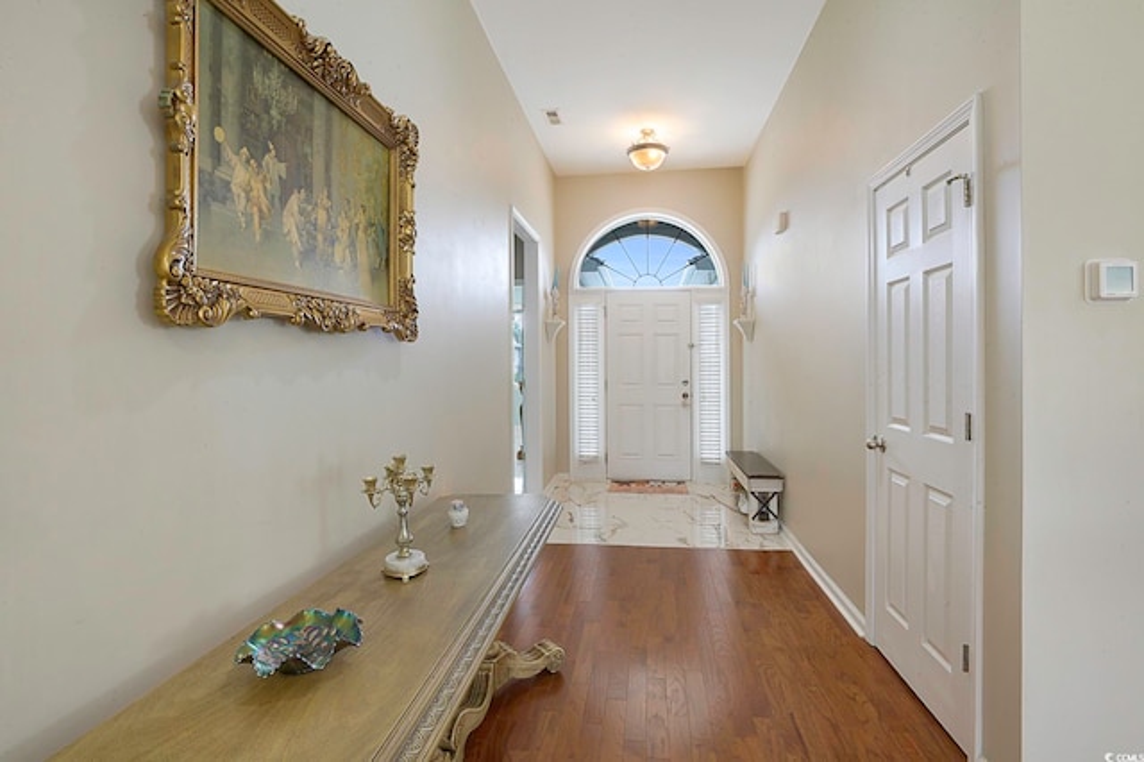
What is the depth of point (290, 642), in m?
1.059
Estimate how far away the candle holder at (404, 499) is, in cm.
154.2
